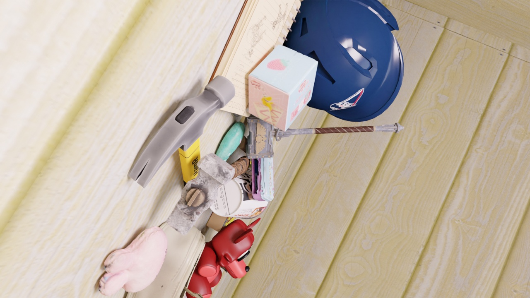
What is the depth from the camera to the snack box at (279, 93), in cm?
64.1
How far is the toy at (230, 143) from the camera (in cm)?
76.2
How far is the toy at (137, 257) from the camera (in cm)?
54.5
